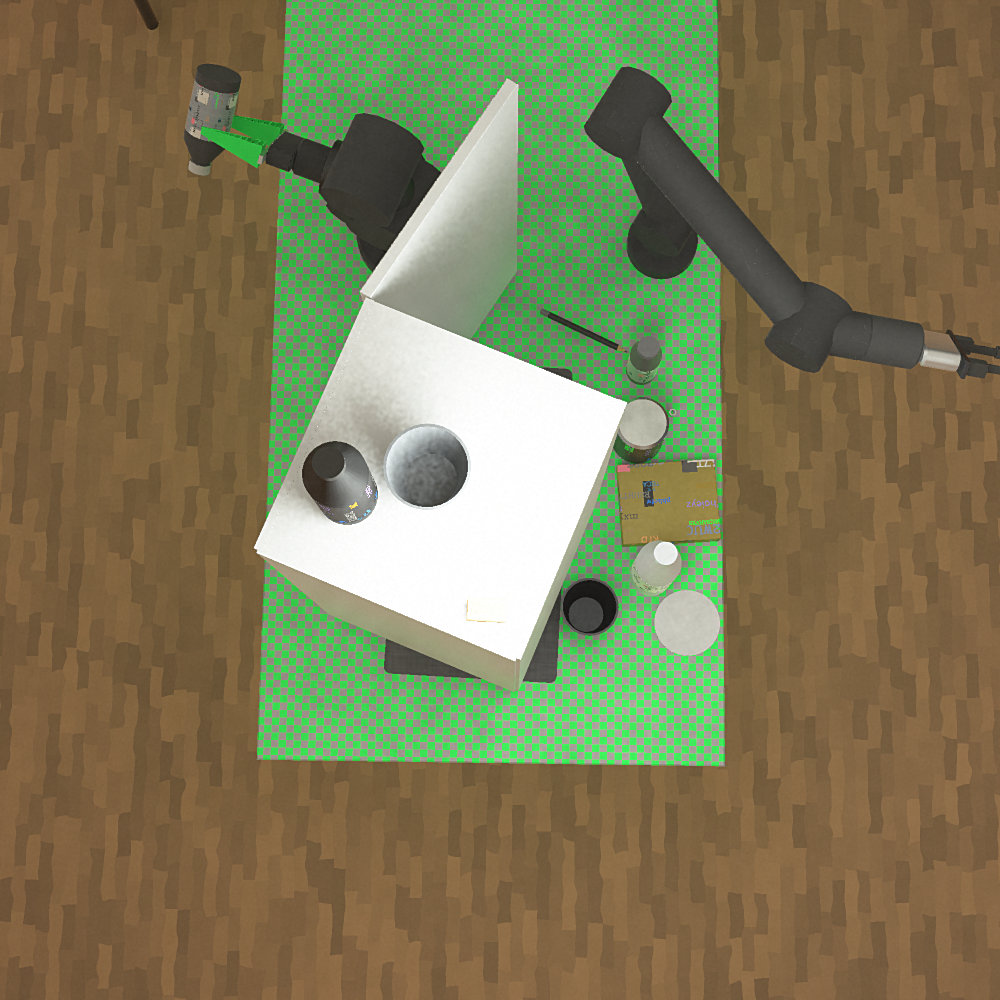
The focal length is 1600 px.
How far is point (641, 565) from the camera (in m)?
2.127
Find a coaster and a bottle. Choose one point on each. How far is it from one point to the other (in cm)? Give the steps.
Coaster: pixel (687, 622), depth ≈ 226.0 cm
Bottle: pixel (655, 568), depth ≈ 209.7 cm
Offset in the image plane ≈ 10.4 cm
Depth offset = 226.0 − 209.7 = 16.3 cm
Total distance = √(offset in the image plane² + depth offset²) = √(10.4² + 16.3²) = 19.3 cm
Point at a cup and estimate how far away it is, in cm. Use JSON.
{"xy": [589, 606], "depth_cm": 226.5}
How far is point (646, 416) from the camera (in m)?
2.202
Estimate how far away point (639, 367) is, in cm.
223.2
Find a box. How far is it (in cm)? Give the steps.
Position in the image: (668, 502)
Edges: (619, 506), (717, 500)
Apparent size = √((717 − 619)² + (506 − 500)²) = 98 px
Actual size ≈ 13.9 cm
Distance from the camera = focal length × actual size ÷ apparent size = 1600 × 13.9 ÷ 98 = 226.9 cm
